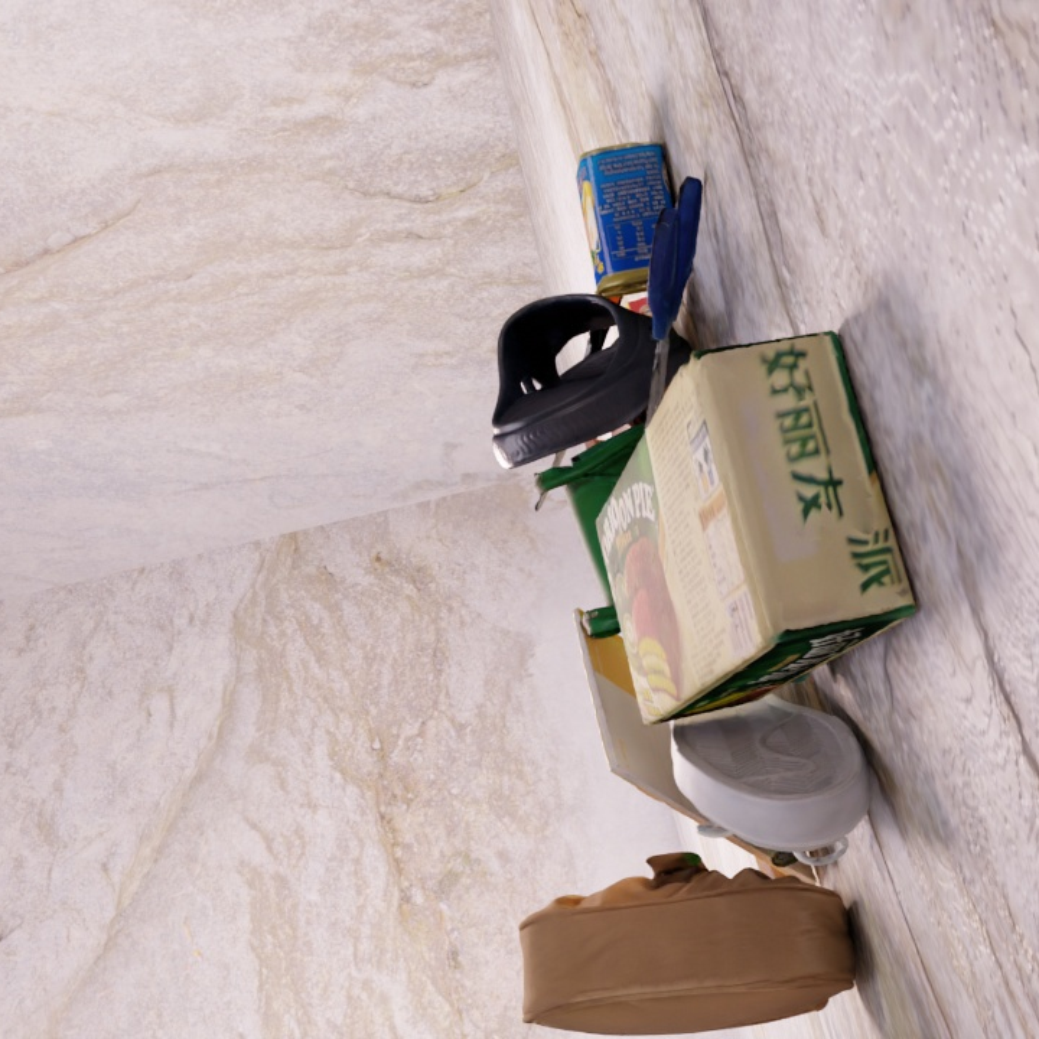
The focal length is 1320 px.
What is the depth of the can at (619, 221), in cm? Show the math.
Edges: (615, 146), (643, 292)
Real span parallel to the image plane ≈ 9.5 cm
Apparent span = √((643 - 615)² + (292 - 146)²) = 149 px
Distance from the camera = focal length × real span / apparent span = 1320 × 9.5 / 149 = 84.2 cm
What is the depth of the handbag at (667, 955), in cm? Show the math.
Edges: (520, 943), (855, 943)
Real span parallel to the image plane ≈ 20.8 cm
Apparent span = 855 - 520 = 335 px
Distance from the camera = focal length × real span / apparent span = 1320 × 20.8 / 335 = 82.0 cm
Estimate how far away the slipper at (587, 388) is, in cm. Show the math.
Edges: (562, 295), (562, 451)
Real span parallel to the image plane ≈ 9.8 cm
Apparent span = 451 - 295 = 156 px
Distance from the camera = focal length × real span / apparent span = 1320 × 9.8 / 156 = 82.9 cm
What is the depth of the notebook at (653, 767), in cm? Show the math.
Edges: (578, 610), (801, 878)
Real span parallel to the image plane ≈ 23.5 cm
Apparent span = √((801 - 578)² + (878 - 610)²) = 349 px
Distance from the camera = focal length × real span / apparent span = 1320 × 23.5 / 349 = 88.9 cm
